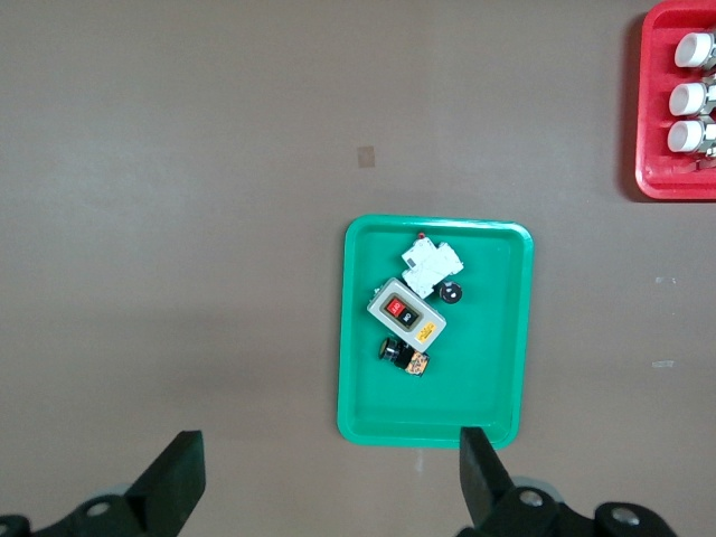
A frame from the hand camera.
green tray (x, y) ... (510, 336)
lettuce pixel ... not in view
